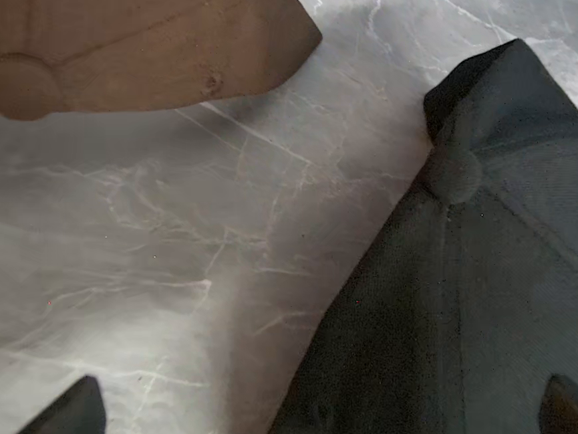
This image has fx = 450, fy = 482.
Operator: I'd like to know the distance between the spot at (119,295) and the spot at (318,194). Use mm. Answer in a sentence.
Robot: The 3D distance between the spot at (119,295) and the spot at (318,194) comes to 94 millimetres.
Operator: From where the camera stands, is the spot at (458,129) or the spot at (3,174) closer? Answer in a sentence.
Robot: In the comparison between the spot at (458,129) and the spot at (3,174), the closer to the camera is the spot at (458,129).
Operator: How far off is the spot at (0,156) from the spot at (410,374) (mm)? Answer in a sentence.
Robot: The distance from the spot at (410,374) to the spot at (0,156) is 167 millimetres.
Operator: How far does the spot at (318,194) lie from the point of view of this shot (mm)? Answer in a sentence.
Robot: The spot at (318,194) lies at roughly 218 millimetres from the camera.
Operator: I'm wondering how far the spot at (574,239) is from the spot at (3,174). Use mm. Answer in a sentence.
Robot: Measured in 3D, the distance from the spot at (3,174) to the spot at (574,239) is 203 millimetres.
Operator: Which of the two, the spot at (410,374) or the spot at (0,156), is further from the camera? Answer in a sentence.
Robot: Looking at the spot at (410,374) and the spot at (0,156), the one further back is the spot at (0,156).
